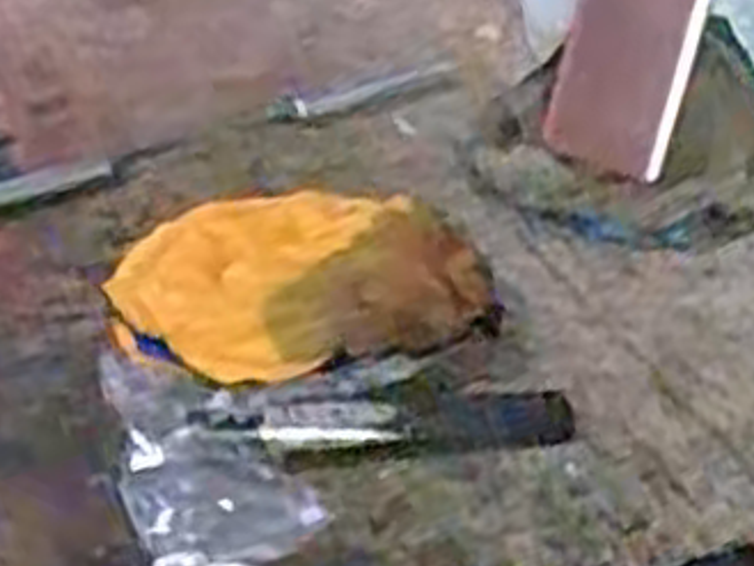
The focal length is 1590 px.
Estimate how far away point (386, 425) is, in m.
0.645
